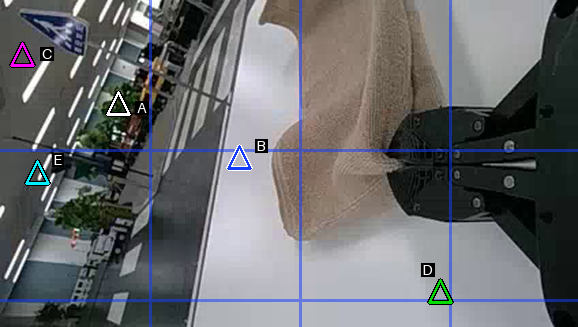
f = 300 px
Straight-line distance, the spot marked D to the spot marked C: 6.46 m.
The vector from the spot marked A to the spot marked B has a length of 10.99 m.
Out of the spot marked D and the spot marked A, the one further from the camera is the spot marked A.
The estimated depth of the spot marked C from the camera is 4.64 m.
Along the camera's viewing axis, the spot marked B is 0.55 m out.
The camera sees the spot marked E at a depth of 8.23 m.
